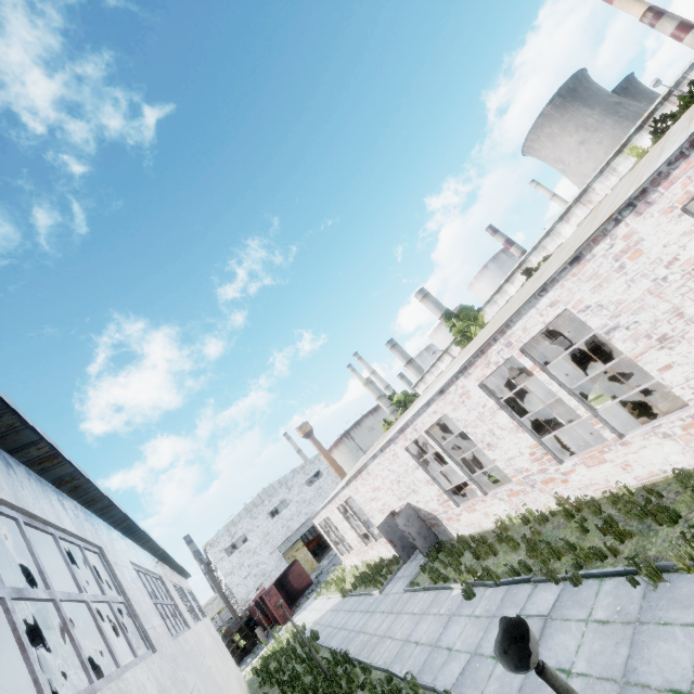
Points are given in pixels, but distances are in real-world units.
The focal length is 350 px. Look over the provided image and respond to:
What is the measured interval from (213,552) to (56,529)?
148 feet

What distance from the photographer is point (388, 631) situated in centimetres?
1288

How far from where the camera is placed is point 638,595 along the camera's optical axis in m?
6.13

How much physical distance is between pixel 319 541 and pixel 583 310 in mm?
58670

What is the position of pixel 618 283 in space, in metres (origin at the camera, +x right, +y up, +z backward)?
(5.61, 1.31, -7.16)

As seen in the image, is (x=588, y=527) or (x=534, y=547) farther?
(x=534, y=547)

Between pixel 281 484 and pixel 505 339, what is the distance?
4557cm

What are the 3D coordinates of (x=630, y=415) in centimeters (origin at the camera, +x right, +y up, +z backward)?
(728, -177, -891)

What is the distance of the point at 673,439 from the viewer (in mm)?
7688

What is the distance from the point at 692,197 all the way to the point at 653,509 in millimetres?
6088

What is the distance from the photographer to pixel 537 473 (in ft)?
35.2

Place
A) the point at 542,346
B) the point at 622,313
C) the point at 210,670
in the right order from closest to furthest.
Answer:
the point at 622,313 → the point at 210,670 → the point at 542,346

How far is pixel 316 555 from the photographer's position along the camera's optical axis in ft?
179

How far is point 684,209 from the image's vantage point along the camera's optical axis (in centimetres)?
611

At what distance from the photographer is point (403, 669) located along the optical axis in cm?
1001

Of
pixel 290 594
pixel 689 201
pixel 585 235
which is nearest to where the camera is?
pixel 689 201

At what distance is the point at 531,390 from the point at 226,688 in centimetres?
1493

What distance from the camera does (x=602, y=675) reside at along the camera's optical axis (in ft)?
18.0

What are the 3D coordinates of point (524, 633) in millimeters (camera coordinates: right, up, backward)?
(1210, -1958, -2369)

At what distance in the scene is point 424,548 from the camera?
52.7 ft

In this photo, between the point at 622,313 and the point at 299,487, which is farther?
the point at 299,487

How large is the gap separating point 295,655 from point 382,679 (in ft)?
37.0
